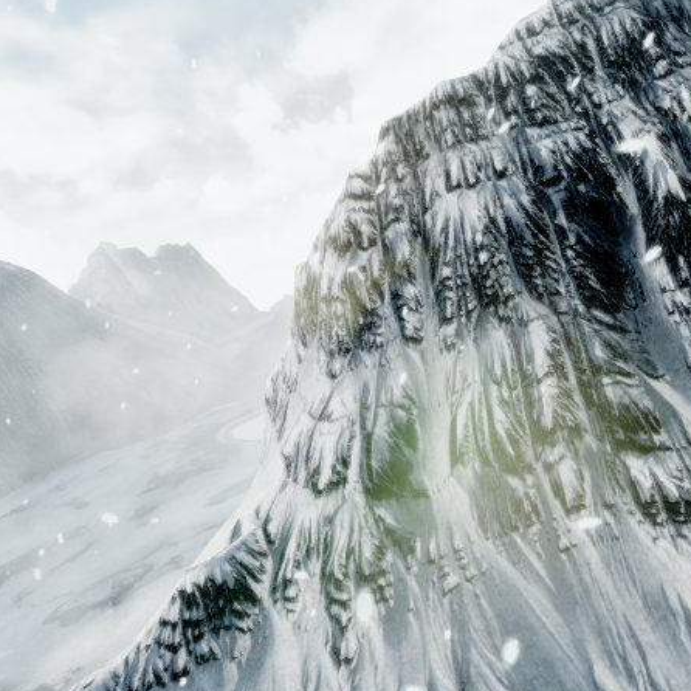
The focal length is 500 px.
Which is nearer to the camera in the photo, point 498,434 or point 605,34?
point 498,434

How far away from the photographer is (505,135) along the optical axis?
14.8 feet

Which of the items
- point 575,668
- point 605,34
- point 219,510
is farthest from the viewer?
point 219,510

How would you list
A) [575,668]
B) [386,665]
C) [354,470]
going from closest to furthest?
[575,668], [386,665], [354,470]

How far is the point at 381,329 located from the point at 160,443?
14.0 metres

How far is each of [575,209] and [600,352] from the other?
4.11ft

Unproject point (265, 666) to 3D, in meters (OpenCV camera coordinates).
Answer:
(-0.50, 2.06, 3.24)

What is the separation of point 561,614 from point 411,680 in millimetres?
945

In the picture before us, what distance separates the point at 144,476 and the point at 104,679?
10.5 m

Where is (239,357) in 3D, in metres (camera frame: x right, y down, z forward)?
(-7.30, 0.79, 34.89)

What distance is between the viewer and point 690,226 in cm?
351

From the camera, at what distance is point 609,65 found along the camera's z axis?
4.38 metres

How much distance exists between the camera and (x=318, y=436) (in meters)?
4.10

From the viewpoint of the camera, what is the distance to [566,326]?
3.58m

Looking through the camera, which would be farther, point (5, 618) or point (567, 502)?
point (5, 618)

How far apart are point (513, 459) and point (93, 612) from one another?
21.3ft

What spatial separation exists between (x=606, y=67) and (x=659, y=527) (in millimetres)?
3958

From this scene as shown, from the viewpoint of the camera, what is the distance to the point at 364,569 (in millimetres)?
3279

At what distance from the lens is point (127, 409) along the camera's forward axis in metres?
21.8

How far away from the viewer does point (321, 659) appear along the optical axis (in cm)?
313

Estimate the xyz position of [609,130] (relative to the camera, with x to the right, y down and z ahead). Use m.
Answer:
(2.30, -1.86, 4.17)

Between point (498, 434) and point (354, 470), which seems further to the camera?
point (354, 470)

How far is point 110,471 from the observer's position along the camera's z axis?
1532 centimetres
